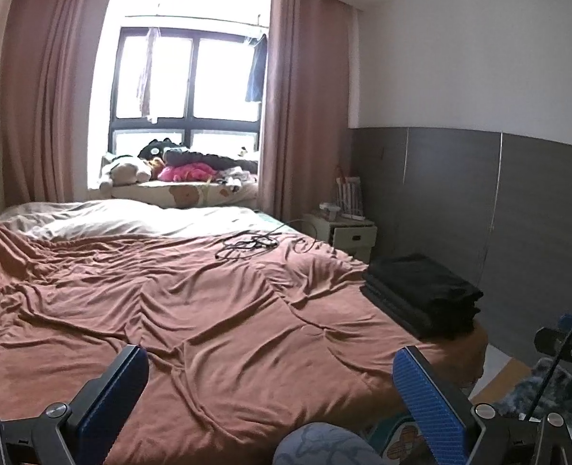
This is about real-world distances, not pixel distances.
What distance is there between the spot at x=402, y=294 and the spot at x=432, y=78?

Approximately 1.55 m.

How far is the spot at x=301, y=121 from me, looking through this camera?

Approximately 2.00 m.

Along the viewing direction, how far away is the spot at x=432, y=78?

Approximately 1.55 m.

